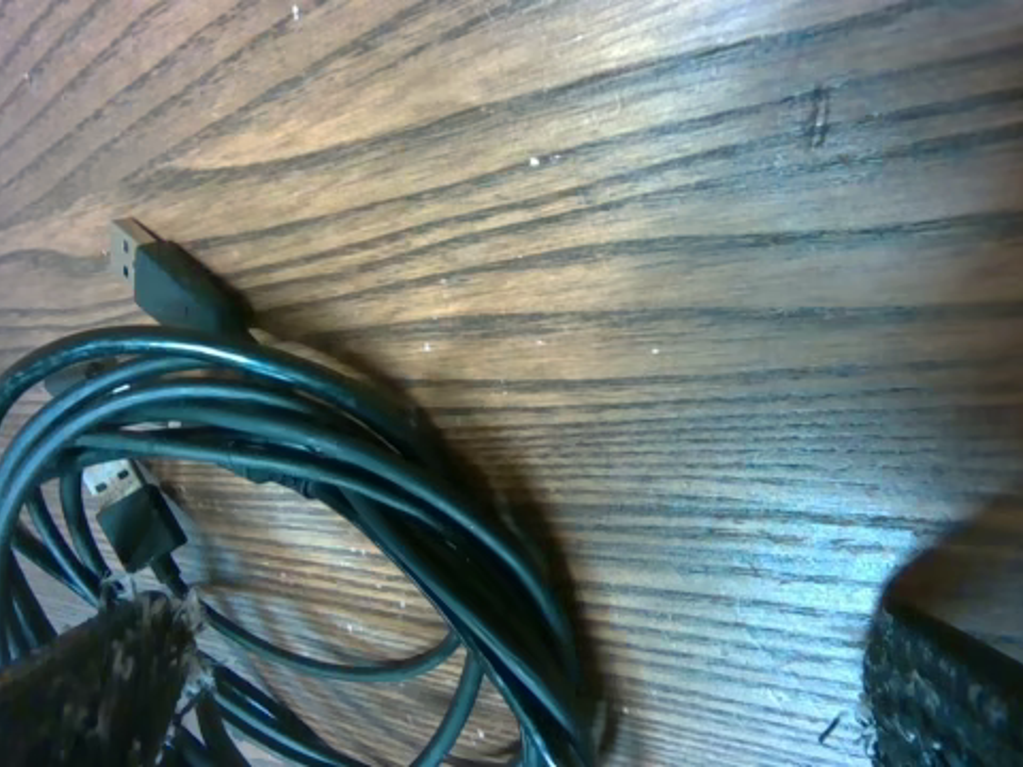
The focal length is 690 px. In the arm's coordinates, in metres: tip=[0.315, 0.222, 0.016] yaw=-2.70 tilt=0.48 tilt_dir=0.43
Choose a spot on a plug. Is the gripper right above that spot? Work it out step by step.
Plug: pixel (184, 297)
Going straight down, the gripper lands at: (605, 533)
Offset right in the image ≈ -0.087 m
Offset up in the image ≈ 0.030 m
Image right, in the arm's axes = (cos(yaw), sin(yaw)) = (cos(-2.70), sin(-2.70)) = (-0.904, -0.427)
Image up, in the arm's axes = (-sin(yaw), cos(yaw)) = (0.427, -0.904)
Move = offset right × image right + offset up × image up = -0.087 × (-0.904, -0.427) + 0.030 × (0.427, -0.904) = (0.091, 0.010) m
New position = tip + move = (0.315, 0.222) + (0.091, 0.010) = (0.406, 0.232) m
Distance to move = √(0.091² + 0.010²) = 0.092 m
Lined up (within 0.02 m)? 0.092 ≥ 0.02, so no
